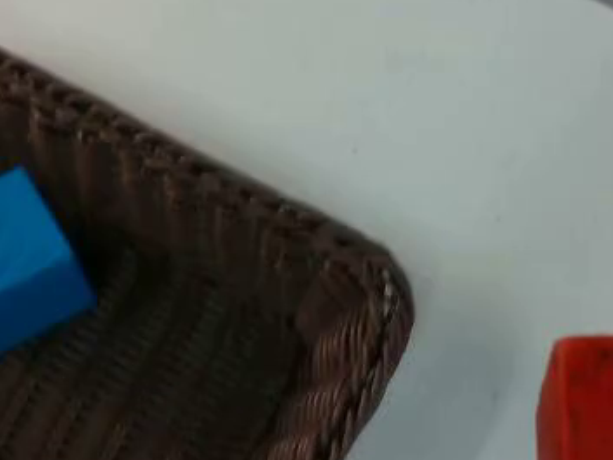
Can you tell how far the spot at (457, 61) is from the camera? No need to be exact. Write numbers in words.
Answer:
Five hundred forty-five millimetres.
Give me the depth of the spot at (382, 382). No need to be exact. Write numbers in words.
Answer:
Four hundred thirteen millimetres.
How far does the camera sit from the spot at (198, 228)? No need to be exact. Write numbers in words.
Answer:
Four hundred sixty-five millimetres.
